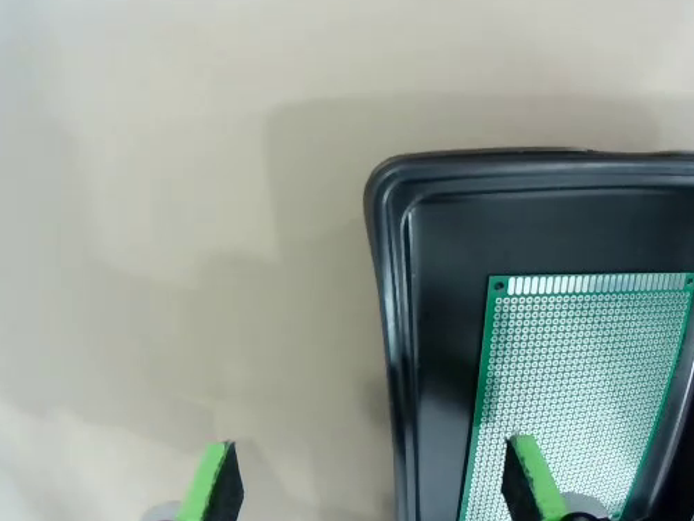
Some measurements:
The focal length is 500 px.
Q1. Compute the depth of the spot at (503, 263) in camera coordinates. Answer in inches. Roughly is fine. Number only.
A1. 6

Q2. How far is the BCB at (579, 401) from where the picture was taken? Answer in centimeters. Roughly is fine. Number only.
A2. 16

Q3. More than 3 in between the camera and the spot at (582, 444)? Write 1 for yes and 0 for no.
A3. 1

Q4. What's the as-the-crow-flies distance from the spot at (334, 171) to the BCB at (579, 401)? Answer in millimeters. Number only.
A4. 117

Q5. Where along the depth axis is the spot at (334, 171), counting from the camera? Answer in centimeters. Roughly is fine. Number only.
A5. 13

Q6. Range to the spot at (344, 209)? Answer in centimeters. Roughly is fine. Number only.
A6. 14

